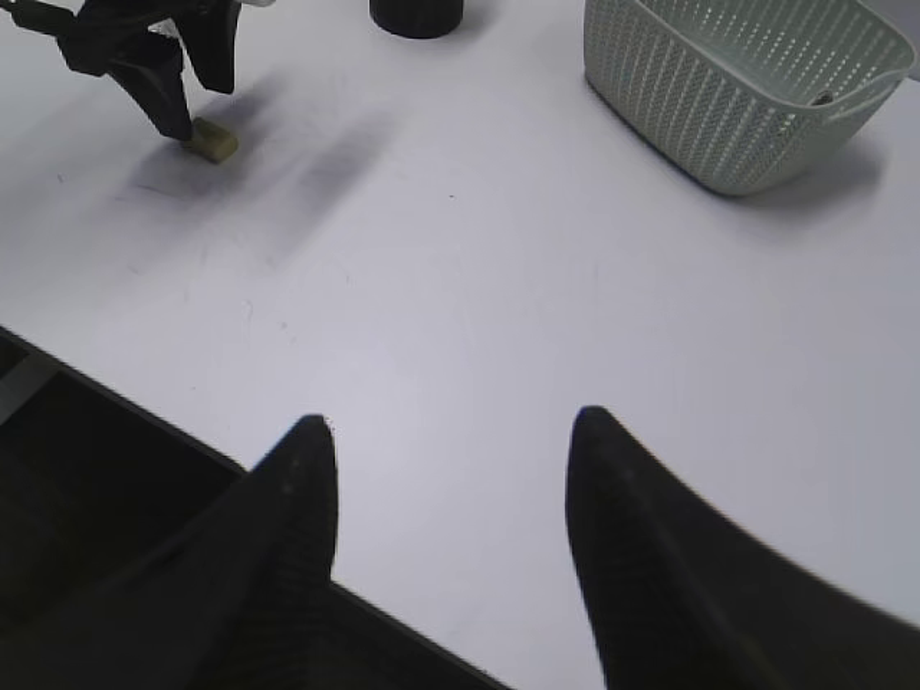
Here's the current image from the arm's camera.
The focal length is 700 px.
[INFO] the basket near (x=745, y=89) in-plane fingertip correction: 0.178 metres to the right; 0.023 metres up
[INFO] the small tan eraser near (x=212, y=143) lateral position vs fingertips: 0.152 metres to the left
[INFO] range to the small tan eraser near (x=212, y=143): 0.461 metres
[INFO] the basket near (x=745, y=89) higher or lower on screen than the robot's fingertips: higher
